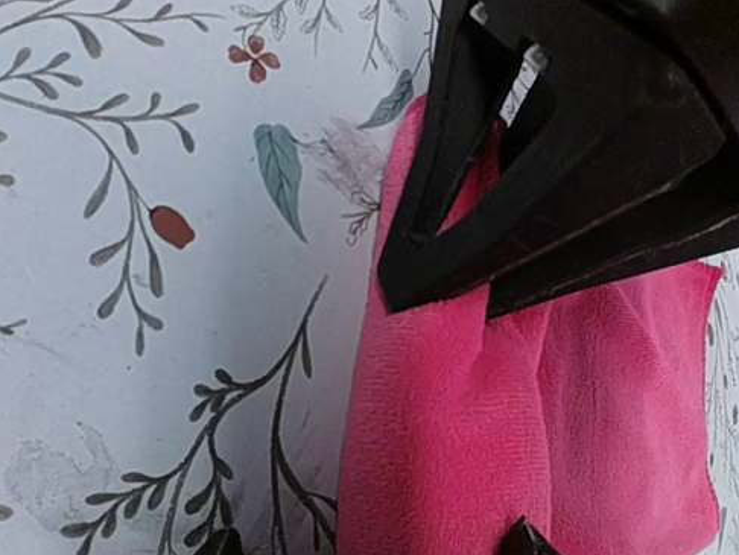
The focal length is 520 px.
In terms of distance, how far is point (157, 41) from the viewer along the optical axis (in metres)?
0.114

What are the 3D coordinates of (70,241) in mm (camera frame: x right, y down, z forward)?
(-62, -8, 95)

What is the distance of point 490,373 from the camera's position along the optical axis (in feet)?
0.355

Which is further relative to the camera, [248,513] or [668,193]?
[248,513]

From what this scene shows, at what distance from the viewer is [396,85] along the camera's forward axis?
6.23 inches

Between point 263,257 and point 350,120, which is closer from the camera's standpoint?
point 263,257

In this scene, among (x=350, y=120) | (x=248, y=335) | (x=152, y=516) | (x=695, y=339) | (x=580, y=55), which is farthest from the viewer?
(x=695, y=339)

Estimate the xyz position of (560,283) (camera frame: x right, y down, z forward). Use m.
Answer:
(0.039, 0.001, 0.100)

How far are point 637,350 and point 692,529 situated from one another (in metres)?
0.104

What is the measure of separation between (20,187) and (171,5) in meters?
0.064

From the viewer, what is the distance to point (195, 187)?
0.113 m

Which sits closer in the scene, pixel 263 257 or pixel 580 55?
pixel 580 55

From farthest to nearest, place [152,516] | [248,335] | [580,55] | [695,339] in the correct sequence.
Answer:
1. [695,339]
2. [248,335]
3. [152,516]
4. [580,55]

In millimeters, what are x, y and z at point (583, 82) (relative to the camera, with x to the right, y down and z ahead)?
(31, -28, 66)

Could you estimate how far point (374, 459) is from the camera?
0.325 feet

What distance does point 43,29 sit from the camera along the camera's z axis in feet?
0.317

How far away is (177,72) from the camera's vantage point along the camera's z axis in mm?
116

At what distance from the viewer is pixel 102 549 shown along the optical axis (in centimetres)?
8.5

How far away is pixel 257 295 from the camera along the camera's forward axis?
0.117 m

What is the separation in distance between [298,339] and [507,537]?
0.065 m

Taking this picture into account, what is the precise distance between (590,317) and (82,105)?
6.52 inches

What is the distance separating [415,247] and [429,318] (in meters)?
0.016

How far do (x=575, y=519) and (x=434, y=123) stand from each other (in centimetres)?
12.8
